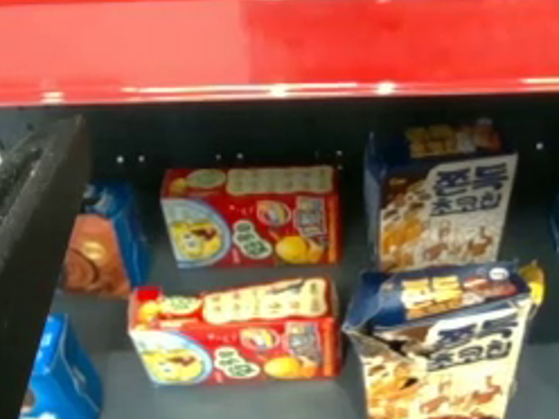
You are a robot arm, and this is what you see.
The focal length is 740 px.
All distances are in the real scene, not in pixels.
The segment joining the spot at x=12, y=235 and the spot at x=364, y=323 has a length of 37 cm.
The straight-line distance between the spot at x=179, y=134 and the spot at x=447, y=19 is 49 cm.
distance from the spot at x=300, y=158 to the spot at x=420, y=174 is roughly 19 cm
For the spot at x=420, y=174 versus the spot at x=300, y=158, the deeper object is the spot at x=300, y=158.
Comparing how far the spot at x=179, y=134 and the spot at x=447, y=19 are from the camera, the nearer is the spot at x=447, y=19.
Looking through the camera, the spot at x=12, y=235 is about 10 cm away.
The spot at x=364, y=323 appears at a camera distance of 45 cm.
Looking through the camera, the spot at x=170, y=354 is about 58 cm away.
